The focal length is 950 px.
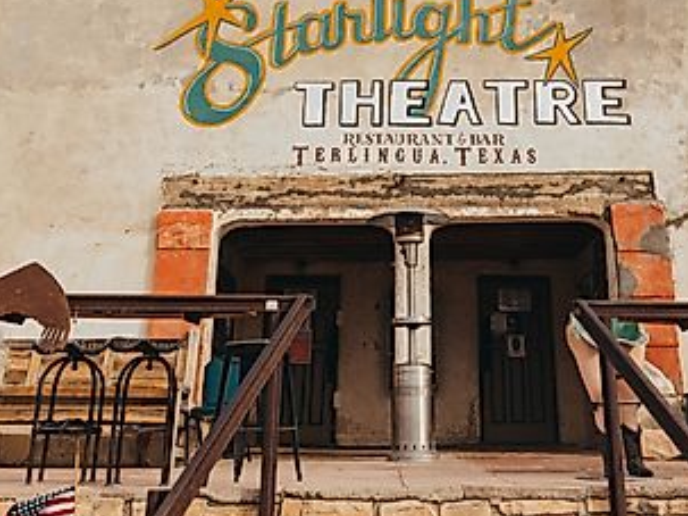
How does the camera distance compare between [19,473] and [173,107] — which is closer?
[19,473]

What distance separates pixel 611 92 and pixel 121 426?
528 cm

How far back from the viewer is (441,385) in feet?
37.5

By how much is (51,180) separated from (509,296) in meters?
5.65

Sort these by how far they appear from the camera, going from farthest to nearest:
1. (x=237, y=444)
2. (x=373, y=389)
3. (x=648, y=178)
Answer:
(x=373, y=389) → (x=648, y=178) → (x=237, y=444)

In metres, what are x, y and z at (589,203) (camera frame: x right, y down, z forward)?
(2.14, -0.48, 8.14)

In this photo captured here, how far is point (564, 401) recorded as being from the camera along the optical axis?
442 inches

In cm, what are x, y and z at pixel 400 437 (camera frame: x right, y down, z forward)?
(43, 126, 710)

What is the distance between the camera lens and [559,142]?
831cm

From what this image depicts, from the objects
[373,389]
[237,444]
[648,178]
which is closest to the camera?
[237,444]

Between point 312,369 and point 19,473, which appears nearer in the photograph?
point 19,473

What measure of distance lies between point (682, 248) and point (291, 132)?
3544 mm

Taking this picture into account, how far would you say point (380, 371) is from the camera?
37.5 ft

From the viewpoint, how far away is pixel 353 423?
11327 millimetres

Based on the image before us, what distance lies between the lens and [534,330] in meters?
11.6

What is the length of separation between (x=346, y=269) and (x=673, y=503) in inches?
290

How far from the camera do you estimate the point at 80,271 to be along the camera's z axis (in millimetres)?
8242

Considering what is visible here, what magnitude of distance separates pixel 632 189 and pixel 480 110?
59.5 inches

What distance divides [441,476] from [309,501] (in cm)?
117

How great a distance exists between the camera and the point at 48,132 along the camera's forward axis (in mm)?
8538

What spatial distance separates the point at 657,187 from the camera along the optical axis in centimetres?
813

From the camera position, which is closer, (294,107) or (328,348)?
(294,107)

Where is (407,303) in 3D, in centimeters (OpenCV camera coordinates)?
(51, 33, 752)
